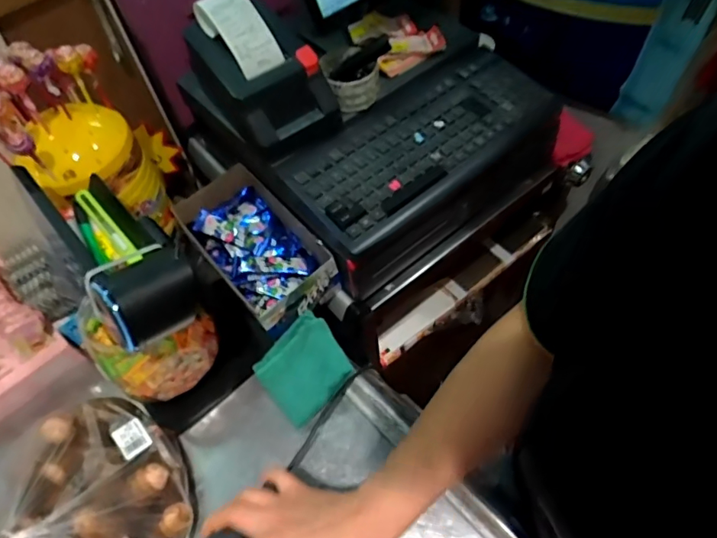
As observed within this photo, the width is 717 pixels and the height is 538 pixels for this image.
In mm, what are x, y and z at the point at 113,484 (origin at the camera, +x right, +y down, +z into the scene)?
(-256, 225, 525)

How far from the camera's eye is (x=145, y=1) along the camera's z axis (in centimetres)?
79.1

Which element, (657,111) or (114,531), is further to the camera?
(657,111)

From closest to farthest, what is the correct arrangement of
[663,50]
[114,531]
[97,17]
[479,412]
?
1. [479,412]
2. [114,531]
3. [97,17]
4. [663,50]

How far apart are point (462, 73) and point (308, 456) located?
1.845 ft

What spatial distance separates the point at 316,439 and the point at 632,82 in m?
0.728

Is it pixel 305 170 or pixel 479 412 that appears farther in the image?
pixel 305 170

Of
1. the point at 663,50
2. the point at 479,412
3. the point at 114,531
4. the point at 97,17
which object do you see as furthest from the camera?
the point at 663,50

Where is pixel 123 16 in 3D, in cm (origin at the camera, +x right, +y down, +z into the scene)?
(-37.9, -40.7, 80.9)

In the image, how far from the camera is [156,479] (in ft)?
1.752

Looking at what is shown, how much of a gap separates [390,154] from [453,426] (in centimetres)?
38.4

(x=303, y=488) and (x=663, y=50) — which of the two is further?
(x=663, y=50)

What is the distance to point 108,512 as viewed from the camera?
50.8cm

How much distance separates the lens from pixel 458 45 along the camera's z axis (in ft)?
2.452

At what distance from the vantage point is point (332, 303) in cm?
70.3

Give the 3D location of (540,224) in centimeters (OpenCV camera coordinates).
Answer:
(36.5, -8.9, 100.4)

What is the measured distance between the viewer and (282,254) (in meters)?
0.707

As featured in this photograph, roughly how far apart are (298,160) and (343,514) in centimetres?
41.8

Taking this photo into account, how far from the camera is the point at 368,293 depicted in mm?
691

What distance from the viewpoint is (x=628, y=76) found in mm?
799

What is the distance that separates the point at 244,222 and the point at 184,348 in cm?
25.1

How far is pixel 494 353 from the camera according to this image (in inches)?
16.26

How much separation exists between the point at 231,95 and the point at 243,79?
28 mm
